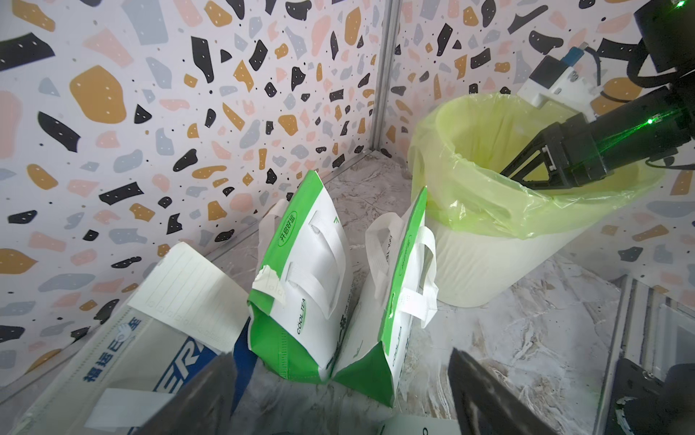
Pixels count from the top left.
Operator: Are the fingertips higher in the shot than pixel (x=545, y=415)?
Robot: Yes.
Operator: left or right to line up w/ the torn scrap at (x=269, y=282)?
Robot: Left for the torn scrap at (x=269, y=282).
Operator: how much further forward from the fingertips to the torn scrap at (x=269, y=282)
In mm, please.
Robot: Estimated 125 mm.
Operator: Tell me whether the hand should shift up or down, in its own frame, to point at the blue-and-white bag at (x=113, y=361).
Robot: Move down.
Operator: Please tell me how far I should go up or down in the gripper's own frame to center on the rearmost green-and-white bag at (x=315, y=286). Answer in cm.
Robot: Move the gripper 12.6 cm down.
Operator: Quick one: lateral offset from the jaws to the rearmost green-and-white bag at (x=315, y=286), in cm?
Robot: It's 3.7 cm to the left.
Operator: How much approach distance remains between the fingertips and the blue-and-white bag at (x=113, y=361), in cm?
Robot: Still 7.4 cm.
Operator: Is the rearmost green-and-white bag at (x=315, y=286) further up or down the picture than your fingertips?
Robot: The rearmost green-and-white bag at (x=315, y=286) is further up in the picture.
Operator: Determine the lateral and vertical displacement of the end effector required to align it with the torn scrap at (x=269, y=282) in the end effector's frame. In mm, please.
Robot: Move the gripper 71 mm to the left and 63 mm down.
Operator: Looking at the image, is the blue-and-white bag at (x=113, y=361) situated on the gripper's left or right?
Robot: Left, judging by the image.
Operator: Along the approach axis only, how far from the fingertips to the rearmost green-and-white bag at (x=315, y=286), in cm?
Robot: About 19.6 cm.
